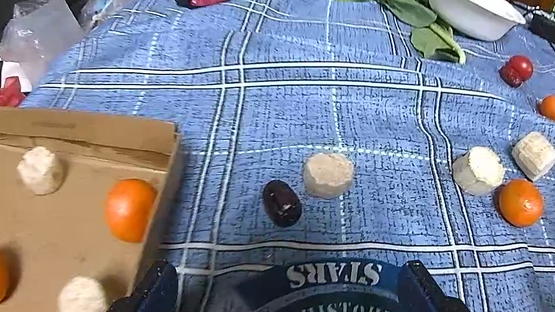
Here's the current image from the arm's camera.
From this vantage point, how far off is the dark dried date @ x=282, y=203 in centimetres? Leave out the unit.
17.9
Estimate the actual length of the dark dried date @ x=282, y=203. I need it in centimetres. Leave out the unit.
2.7
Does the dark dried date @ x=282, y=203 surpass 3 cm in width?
no
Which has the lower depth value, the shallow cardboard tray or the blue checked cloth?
shallow cardboard tray
